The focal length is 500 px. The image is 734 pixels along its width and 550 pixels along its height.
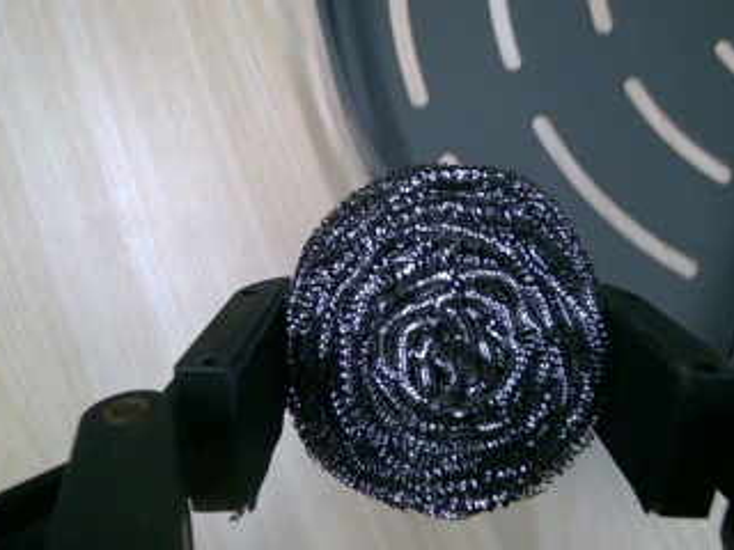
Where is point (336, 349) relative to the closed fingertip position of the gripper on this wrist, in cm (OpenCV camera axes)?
(-1.7, 0.2, -4.2)

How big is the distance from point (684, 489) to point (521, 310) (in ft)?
0.106

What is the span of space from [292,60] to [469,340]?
167 millimetres

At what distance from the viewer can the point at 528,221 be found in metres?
0.069

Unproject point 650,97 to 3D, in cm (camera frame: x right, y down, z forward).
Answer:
(11.2, -7.0, 19.2)

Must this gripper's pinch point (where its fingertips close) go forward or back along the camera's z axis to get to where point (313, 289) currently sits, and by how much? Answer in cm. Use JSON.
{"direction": "back", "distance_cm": 4.0}

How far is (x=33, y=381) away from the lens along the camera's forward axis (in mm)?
192

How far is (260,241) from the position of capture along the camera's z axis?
193 mm

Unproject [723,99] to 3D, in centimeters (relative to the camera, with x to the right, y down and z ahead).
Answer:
(14.1, -7.0, 19.1)

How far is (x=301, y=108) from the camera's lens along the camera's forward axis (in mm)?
196

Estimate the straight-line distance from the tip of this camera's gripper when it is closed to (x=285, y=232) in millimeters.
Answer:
96

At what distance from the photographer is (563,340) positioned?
67mm

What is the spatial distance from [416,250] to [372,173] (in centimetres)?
12.9

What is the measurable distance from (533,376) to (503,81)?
0.524 ft

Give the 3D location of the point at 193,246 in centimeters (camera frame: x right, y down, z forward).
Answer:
(-6.7, -1.1, 19.4)

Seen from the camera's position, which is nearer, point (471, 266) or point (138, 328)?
point (471, 266)

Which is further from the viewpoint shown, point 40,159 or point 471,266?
point 40,159

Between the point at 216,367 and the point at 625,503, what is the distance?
183 mm

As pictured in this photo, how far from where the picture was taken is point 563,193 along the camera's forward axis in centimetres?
19.1

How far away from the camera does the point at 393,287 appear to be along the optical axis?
69 mm

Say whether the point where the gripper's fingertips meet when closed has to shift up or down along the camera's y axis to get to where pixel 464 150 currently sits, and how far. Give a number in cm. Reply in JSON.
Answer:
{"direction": "up", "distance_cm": 5.7}

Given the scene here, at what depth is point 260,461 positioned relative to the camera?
76mm

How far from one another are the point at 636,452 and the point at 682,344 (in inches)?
0.68

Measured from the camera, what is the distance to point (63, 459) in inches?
7.47
